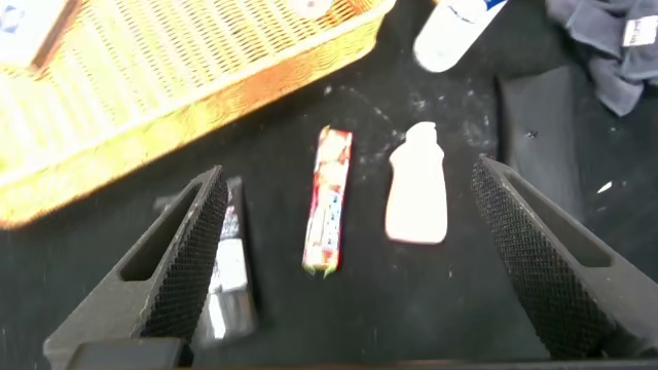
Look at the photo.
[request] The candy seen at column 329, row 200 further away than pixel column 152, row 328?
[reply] yes
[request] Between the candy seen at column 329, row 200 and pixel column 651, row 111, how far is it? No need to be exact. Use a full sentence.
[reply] Measured point to point, pixel column 651, row 111 and the candy seen at column 329, row 200 are 41 cm apart.
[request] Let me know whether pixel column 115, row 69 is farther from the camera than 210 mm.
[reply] yes
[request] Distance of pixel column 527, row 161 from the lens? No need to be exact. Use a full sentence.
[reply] The camera sees pixel column 527, row 161 at a depth of 32 cm.
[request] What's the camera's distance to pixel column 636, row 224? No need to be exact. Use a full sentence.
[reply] Pixel column 636, row 224 appears at a camera distance of 35 cm.
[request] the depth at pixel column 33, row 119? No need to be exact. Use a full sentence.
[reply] Seen from the camera, pixel column 33, row 119 lies at a depth of 29 cm.
